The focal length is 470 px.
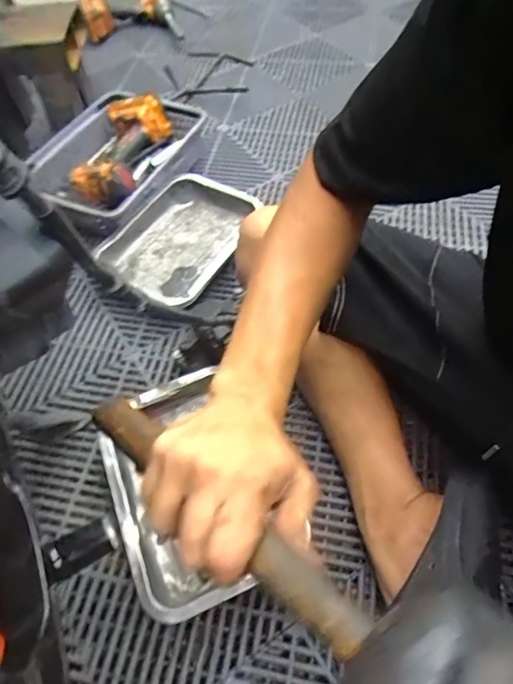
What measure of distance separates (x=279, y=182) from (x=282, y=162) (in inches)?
2.68

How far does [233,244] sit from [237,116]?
0.405 metres

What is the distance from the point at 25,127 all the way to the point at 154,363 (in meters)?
0.653

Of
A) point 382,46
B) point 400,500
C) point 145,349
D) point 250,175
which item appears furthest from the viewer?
point 382,46

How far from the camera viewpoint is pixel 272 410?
32.7 centimetres

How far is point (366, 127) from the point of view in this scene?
0.336 metres

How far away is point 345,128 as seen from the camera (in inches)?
13.97

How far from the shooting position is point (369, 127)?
33.3cm

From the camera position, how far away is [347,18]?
3.839ft

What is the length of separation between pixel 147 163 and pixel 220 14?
0.595 m

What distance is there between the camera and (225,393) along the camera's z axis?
0.334m

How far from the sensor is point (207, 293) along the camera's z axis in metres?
0.717

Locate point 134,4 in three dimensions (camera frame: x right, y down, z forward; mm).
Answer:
(-321, -888, 1235)

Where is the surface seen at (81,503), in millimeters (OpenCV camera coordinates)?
(-209, 192, 560)

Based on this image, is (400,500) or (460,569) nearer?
(460,569)

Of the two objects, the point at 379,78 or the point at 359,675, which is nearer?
the point at 359,675

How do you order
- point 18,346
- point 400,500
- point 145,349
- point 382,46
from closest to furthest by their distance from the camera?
point 18,346 → point 400,500 → point 145,349 → point 382,46

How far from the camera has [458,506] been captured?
42.5 centimetres

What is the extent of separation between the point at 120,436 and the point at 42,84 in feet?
2.556

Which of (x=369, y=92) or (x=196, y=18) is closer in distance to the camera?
(x=369, y=92)

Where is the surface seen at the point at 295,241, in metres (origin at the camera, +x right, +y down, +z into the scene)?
(0.031, -0.081, 0.377)

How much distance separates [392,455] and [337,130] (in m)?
0.328

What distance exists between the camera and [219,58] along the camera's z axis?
1086mm
